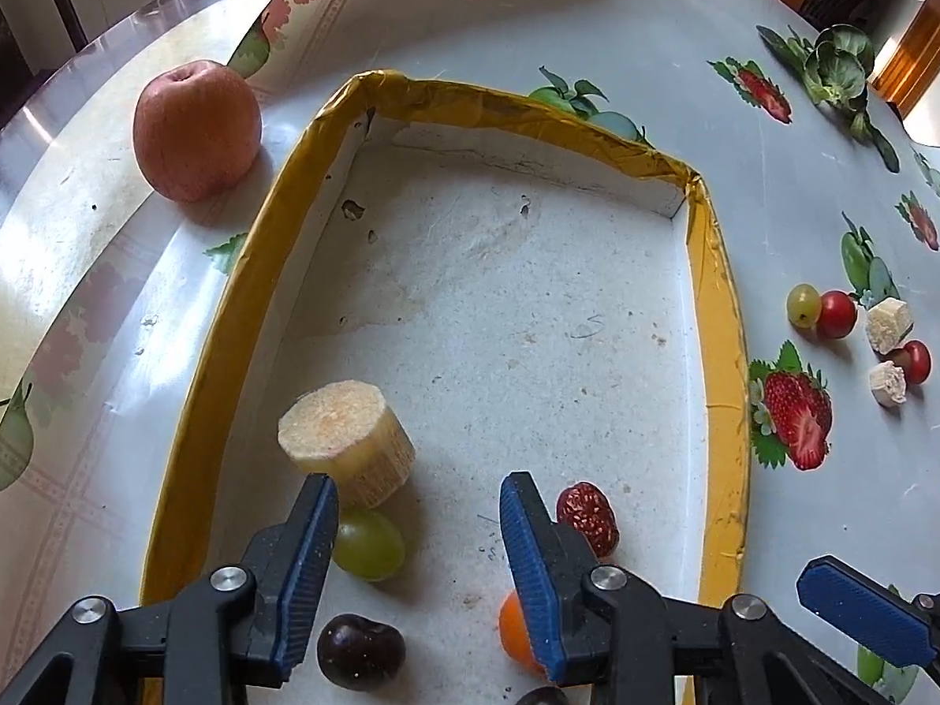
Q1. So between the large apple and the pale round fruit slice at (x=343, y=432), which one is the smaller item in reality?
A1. The pale round fruit slice.

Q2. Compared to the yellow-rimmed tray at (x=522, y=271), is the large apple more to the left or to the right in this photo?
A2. Left.

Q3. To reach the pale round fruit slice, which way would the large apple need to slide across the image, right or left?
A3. Right.

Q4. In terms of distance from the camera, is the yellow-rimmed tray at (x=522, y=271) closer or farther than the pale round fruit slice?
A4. Farther.

